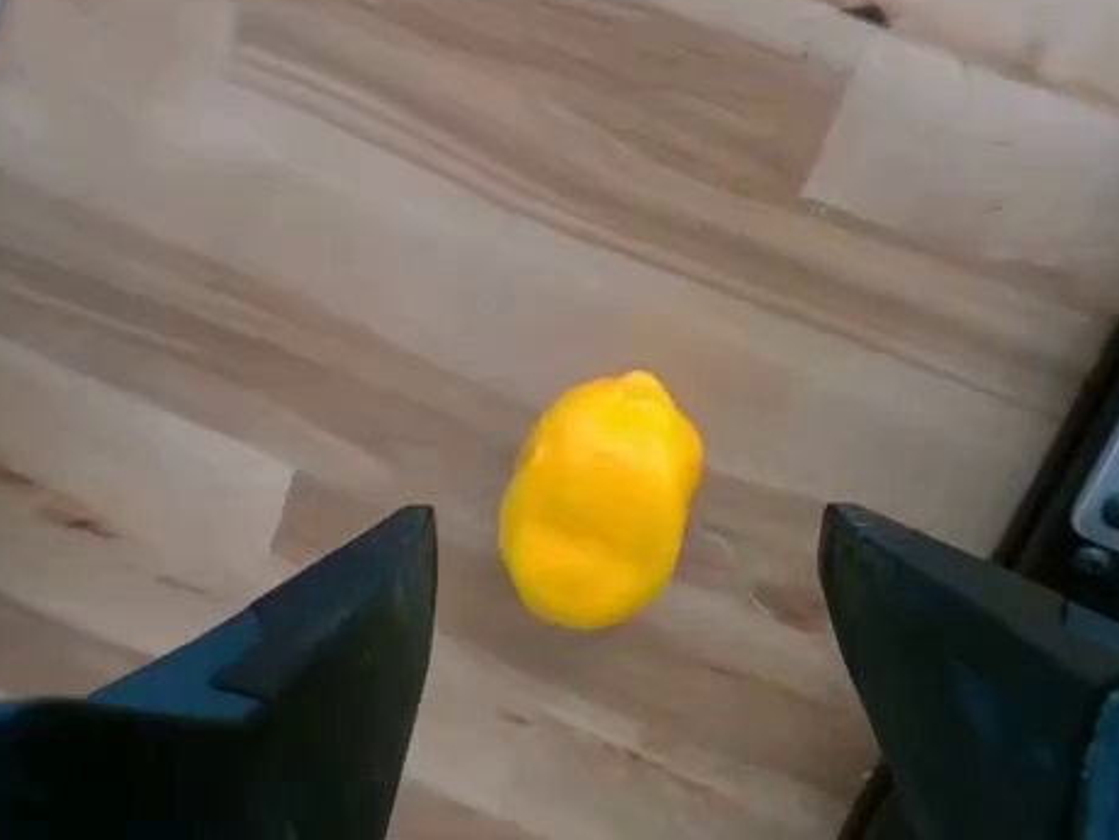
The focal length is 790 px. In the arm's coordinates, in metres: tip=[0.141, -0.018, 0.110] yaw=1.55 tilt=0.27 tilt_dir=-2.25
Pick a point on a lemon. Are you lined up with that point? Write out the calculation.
Lemon: at (604, 500)
Spot straight below the gripper: (697, 386)
Gap right in the picture ~ -0.019 m
Gap up in the picture ~ -0.019 m
Picture right, in the arm's axes = (cos(yaw), sin(yaw)) = (cos(1.55), sin(1.55)) = (0.021, 1.000)
Picture up, in the arm's axes = (-sin(yaw), cos(yaw)) = (-1.000, 0.021)
Move = gap right * picture right + gap up * picture up = -0.019 * (0.021, 1.000) + (-0.019) * (-1.000, 0.021) = (0.019, -0.019) m
New position = tip + move = (0.141, -0.018) + (0.019, -0.019) = (0.160, -0.037) m
Length of the move = sqrt(0.019**2 + (-0.019)**2) = 0.027 m
Lined up (within 0.02 m)? 0.027 >= 0.02, so no
